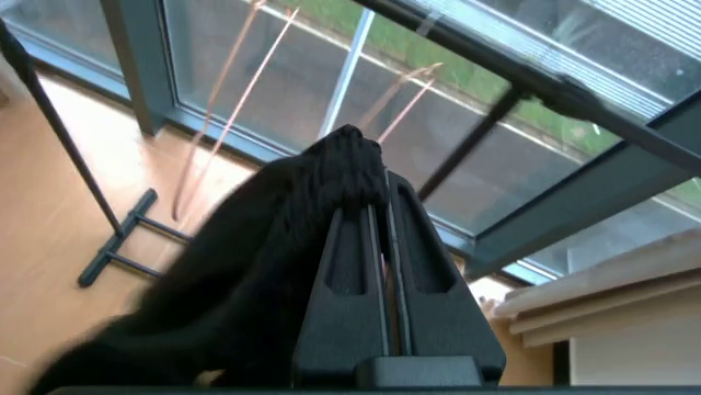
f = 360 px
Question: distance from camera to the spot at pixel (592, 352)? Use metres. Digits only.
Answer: 1.243

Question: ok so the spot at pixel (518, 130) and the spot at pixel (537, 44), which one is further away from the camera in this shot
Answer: spot at pixel (518, 130)

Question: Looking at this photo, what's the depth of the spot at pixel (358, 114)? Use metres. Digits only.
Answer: 1.142

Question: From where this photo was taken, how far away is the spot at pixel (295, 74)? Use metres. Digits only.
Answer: 1.082

